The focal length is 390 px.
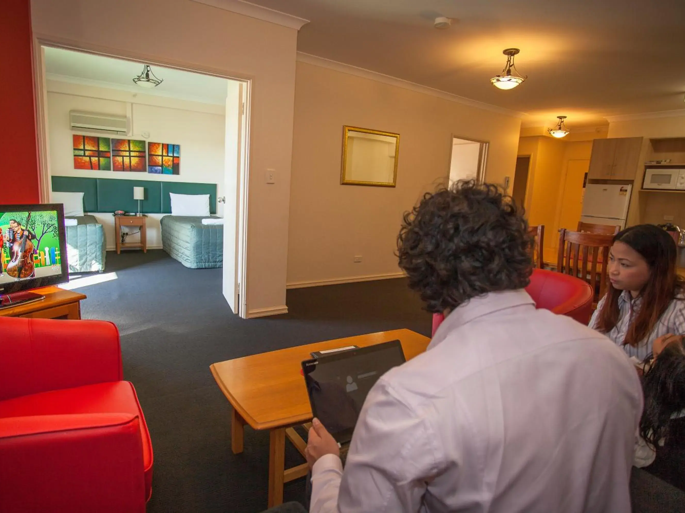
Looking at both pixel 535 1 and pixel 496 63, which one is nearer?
pixel 535 1

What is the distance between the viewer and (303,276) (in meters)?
4.67

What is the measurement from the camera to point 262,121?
3.27 metres

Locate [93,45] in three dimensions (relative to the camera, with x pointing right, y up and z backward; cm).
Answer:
(-162, 138, -254)

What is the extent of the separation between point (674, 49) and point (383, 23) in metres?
2.54

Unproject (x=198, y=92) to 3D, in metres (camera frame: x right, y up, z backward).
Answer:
(-2.27, 2.60, -6.18)

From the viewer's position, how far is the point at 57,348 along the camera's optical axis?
60.4 inches

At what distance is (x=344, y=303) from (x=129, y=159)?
458cm

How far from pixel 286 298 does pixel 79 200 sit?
3.97m

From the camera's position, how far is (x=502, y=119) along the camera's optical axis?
6.07 m

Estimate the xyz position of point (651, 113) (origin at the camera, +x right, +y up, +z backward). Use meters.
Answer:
(4.47, 2.08, -5.75)

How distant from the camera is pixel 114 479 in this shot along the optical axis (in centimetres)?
106

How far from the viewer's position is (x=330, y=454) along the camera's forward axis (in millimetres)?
848

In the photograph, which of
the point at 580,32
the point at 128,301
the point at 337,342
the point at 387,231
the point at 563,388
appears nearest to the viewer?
the point at 563,388

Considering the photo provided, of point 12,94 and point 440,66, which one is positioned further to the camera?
point 440,66

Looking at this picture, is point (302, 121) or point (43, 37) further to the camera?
point (302, 121)

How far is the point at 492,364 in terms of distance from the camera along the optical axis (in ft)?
1.84

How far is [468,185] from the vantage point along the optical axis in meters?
0.78

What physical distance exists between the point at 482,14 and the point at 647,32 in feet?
4.41

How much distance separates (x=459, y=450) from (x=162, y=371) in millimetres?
2435

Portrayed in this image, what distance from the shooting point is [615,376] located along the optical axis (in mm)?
641

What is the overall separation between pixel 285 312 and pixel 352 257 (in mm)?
1540

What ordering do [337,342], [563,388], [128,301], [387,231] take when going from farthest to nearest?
[387,231]
[128,301]
[337,342]
[563,388]
